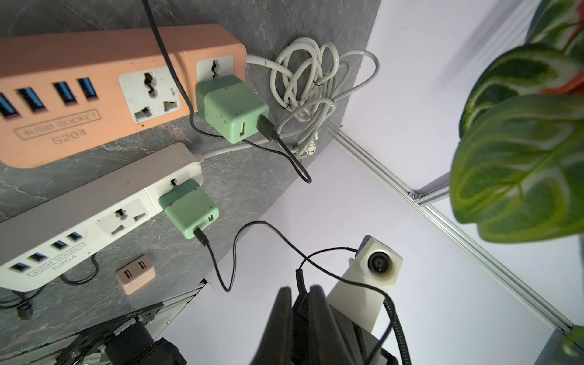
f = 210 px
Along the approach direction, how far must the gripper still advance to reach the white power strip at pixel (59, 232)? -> about 0.058 meters
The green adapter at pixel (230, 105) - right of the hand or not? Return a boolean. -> false
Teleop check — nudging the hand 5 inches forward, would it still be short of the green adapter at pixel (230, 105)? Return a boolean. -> false
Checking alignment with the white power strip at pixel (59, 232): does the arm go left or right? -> left
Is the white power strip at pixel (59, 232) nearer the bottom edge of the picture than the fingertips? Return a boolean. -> false
